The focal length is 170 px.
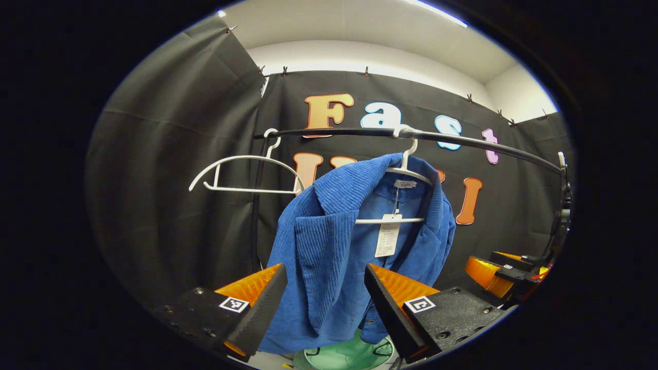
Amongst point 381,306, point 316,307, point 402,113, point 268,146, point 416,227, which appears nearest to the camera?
point 381,306

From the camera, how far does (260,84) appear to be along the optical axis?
83.9 cm

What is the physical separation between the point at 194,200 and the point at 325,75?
3.549 ft

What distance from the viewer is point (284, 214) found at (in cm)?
19.5

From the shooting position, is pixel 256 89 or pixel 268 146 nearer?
pixel 268 146

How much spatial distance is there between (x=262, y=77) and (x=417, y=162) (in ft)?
3.914

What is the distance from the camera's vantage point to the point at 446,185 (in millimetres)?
710

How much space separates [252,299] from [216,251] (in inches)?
31.88

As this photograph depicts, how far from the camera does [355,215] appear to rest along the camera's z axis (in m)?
0.173

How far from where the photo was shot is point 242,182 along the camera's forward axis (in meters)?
0.832

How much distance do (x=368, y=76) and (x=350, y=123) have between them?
0.447 metres

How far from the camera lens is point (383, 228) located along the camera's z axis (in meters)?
0.267

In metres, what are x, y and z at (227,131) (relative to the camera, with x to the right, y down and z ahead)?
(-0.500, -0.312, 0.658)

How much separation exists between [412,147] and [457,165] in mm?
721

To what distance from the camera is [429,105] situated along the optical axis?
0.736 metres

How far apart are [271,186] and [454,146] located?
1094 mm

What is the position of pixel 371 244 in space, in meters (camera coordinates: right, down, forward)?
(0.075, 0.114, 0.264)

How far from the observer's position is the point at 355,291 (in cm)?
26.6

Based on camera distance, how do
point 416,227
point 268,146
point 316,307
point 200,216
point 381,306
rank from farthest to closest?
point 200,216, point 268,146, point 416,227, point 316,307, point 381,306

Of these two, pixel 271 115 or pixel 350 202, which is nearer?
pixel 350 202

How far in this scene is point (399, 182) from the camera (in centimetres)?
26.6

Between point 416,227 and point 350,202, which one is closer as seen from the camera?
point 350,202

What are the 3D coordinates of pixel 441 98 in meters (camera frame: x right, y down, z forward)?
(0.728, -0.647, 0.718)
